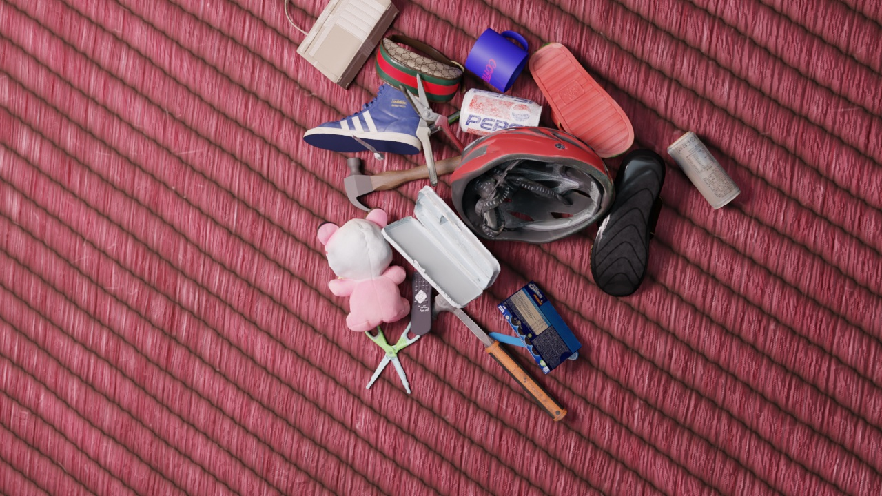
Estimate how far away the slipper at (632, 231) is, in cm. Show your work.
Opposite edges: (645, 148), (609, 295)
Real size across the view ≈ 26.4 cm
Size in the image = sqrt((645 - 609)^2 + (295 - 148)^2) = 151 px
Focal length ≈ 630 px
Distance from the camera = focal length * real size / size in the image = 630 * 26.4 / 151 = 110.1 cm
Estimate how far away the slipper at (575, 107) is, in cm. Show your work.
Opposite edges: (533, 53), (624, 153)
Real size across the view ≈ 23.8 cm
Size in the image = sqrt((624 - 533)^2 + (153 - 53)^2) = 135 px
Distance from the camera = focal length * real size / size in the image = 630 * 23.8 / 135 = 111.1 cm
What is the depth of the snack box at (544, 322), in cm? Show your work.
Opposite edges: (522, 287), (574, 359)
Real size across the view ≈ 16.0 cm
Size in the image = sqrt((574 - 522)^2 + (359 - 287)^2) = 89 px
Distance from the camera = focal length * real size / size in the image = 630 * 16.0 / 89 = 113.3 cm
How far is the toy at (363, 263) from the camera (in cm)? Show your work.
Opposite edges: (331, 222), (366, 331)
Real size across the view ≈ 20.8 cm
Size in the image = sqrt((366 - 331)^2 + (331 - 222)^2) = 114 px
Distance from the camera = focal length * real size / size in the image = 630 * 20.8 / 114 = 114.9 cm
